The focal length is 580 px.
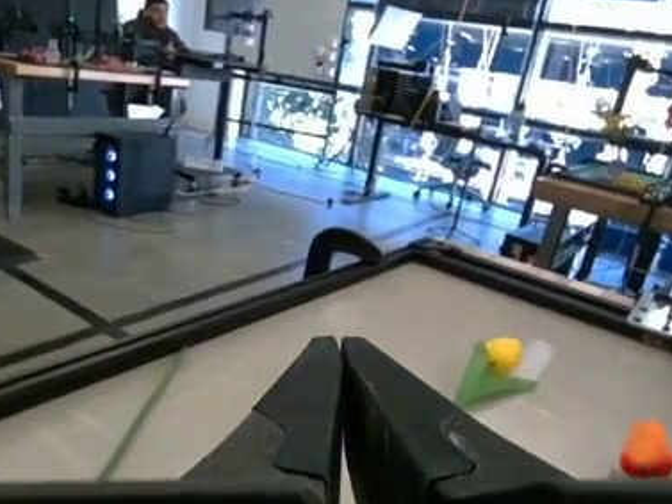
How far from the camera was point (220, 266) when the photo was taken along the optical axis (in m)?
2.970

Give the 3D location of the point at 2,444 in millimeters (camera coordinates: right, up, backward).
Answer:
(-204, -118, -332)

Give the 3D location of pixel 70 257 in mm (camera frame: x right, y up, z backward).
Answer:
(-1289, -26, -2690)

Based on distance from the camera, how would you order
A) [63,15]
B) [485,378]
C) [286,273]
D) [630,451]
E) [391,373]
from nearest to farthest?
[391,373]
[630,451]
[485,378]
[286,273]
[63,15]

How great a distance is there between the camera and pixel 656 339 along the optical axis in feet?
2.292

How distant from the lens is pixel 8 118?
9.566ft

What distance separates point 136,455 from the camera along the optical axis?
351mm

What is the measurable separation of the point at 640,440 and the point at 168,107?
3.619 metres

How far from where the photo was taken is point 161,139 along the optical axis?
11.452 ft

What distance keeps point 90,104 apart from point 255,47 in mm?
1296

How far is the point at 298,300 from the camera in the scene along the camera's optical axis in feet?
2.038

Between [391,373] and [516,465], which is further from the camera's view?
[391,373]

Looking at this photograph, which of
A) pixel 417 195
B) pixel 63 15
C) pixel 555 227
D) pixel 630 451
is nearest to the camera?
pixel 630 451

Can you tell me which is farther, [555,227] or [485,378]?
[555,227]

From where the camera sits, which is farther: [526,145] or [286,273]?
[526,145]

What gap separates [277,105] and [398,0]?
1391 millimetres

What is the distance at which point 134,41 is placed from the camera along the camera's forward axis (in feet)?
11.292

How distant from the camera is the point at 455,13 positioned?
4.746 meters

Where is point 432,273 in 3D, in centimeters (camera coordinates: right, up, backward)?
(13.0, -3.0, -81.1)

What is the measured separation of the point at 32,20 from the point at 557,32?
360.8cm

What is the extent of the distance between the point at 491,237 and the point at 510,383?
157.98 inches

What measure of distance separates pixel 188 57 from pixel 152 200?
0.962 m

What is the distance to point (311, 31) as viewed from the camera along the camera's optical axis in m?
5.004
